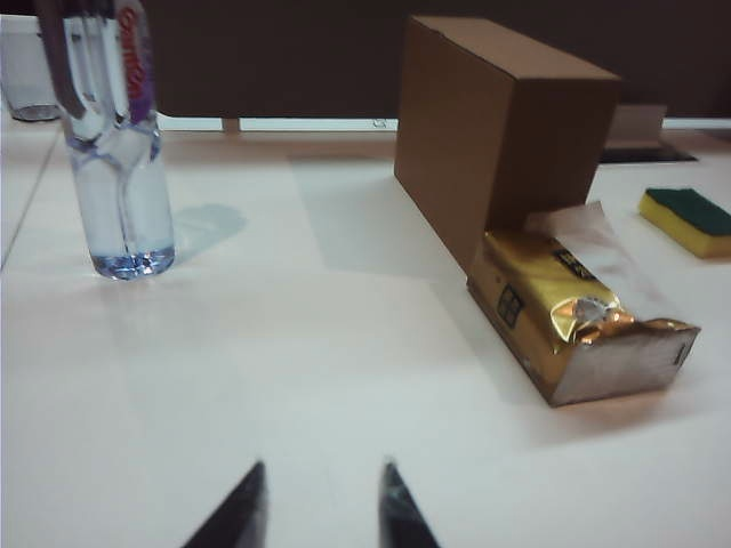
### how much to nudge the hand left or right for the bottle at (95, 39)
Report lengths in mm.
161 millimetres left.

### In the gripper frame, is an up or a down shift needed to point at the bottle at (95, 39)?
Up.

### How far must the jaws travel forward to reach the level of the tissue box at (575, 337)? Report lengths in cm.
19.9 centimetres.

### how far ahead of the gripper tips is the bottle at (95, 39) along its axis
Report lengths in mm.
275 millimetres.

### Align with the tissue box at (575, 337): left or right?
Right.

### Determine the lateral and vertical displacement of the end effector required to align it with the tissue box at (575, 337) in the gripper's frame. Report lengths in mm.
131 millimetres right, 110 millimetres down.

